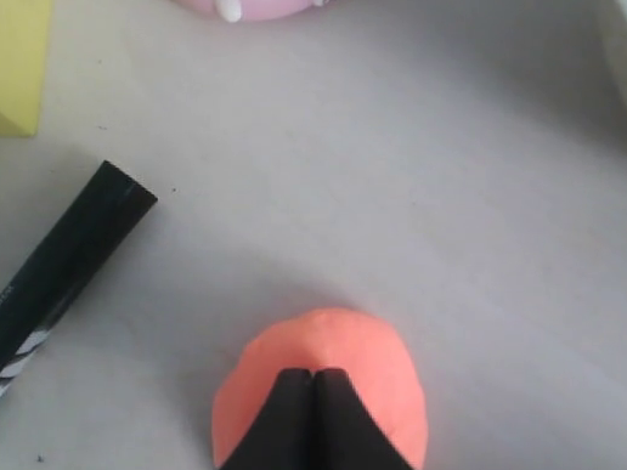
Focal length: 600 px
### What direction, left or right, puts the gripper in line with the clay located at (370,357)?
Right.

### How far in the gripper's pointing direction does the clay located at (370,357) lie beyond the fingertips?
1.2 cm.

